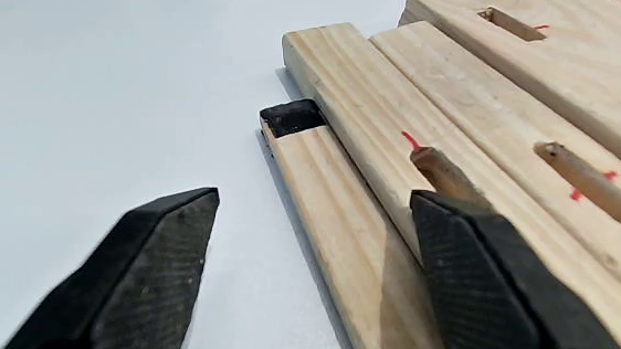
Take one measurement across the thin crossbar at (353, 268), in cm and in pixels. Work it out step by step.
Real span ~ 2.7 cm
Endpoints: (325, 281), (406, 247)
Span in the image = sqrt((406 - 325)**2 + (281 - 247)**2) = 88 px
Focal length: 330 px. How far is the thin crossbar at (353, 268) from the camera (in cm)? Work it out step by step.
Depth = focal length * real span / span in the image = 330 * 2.7 / 88 = 10.1 cm
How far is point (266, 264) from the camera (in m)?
0.103
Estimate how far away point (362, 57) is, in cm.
16.0
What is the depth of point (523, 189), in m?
0.103
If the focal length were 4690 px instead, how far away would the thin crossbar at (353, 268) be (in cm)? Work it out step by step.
Depth = focal length * real span / span in the image = 4690 * 2.7 / 88 = 143.9 cm
